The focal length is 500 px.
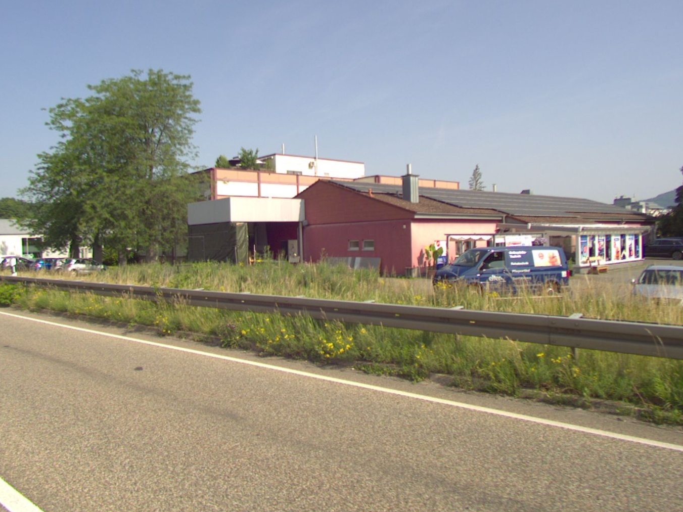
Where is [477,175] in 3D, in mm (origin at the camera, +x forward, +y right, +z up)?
(70720, 18396, 10693)

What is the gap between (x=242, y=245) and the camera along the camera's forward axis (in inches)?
1227

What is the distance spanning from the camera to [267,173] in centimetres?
5726

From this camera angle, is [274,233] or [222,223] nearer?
[222,223]

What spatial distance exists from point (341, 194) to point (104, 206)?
2006 centimetres

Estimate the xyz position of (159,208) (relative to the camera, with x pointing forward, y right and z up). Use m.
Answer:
(38.98, -14.51, 3.63)

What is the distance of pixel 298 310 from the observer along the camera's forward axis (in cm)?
763

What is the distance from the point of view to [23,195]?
49.7 m

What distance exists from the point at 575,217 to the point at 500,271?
26.4 m

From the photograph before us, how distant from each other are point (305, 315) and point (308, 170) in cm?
5515

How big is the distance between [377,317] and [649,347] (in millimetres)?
2951

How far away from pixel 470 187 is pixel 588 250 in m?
39.8

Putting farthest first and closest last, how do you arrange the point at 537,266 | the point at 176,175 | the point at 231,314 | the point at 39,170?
the point at 39,170 → the point at 176,175 → the point at 537,266 → the point at 231,314

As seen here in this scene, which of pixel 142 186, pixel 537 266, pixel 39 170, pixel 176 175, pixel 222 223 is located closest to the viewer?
pixel 537 266

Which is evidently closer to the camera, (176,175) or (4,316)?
(4,316)

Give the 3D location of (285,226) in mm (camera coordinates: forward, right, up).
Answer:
(36871, -4167, 2130)

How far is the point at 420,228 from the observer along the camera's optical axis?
96.1 feet

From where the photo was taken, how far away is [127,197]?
123ft

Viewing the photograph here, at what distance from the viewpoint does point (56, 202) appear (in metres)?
46.7

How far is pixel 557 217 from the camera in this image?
39395mm

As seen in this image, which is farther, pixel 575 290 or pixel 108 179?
pixel 108 179

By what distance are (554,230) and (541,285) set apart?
18583 millimetres

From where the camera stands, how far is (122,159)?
41.3m
